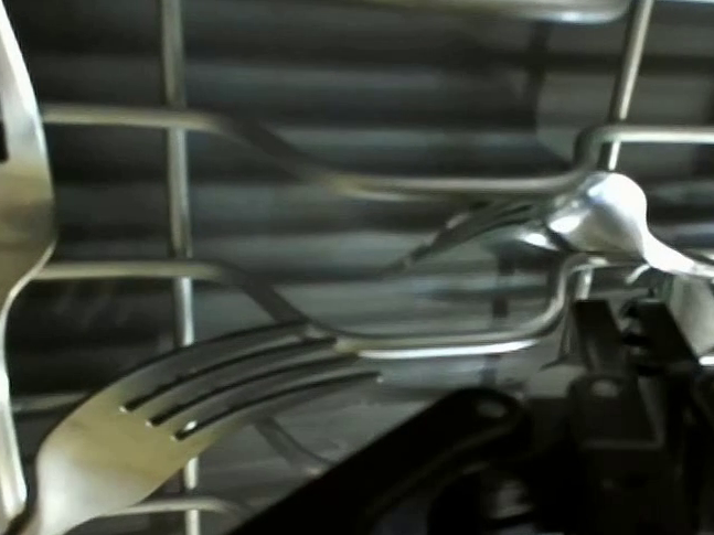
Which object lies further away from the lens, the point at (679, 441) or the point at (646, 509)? The point at (679, 441)
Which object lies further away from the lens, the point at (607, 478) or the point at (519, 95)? The point at (519, 95)
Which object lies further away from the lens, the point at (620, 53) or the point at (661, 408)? The point at (620, 53)
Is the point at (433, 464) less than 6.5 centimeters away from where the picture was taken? No
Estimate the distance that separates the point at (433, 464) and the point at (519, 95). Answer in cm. ~9.8 centimeters
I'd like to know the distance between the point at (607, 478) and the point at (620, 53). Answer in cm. ~11.3 centimeters
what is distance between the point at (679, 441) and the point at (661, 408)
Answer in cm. ~0.8 centimeters
